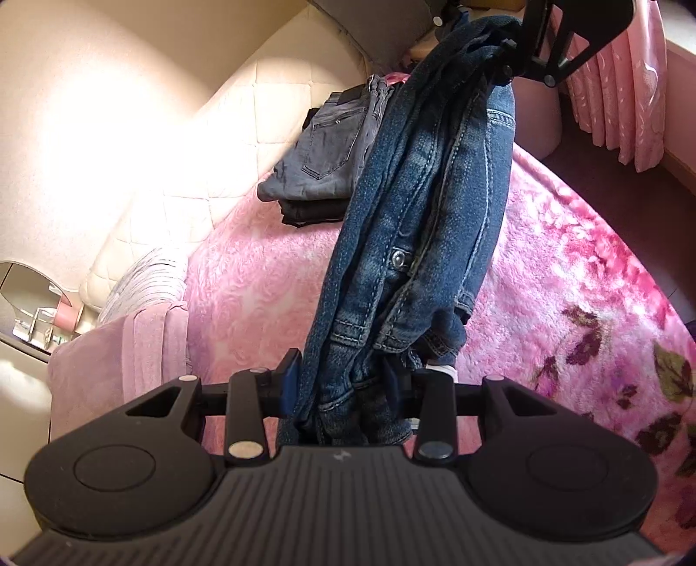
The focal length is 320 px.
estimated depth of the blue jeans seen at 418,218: 11.8 centimetres.
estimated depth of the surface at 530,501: 4.3 centimetres.
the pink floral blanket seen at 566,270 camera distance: 33.2 centimetres.
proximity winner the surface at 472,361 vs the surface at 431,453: The surface at 431,453.
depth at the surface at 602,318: 28.8 centimetres.
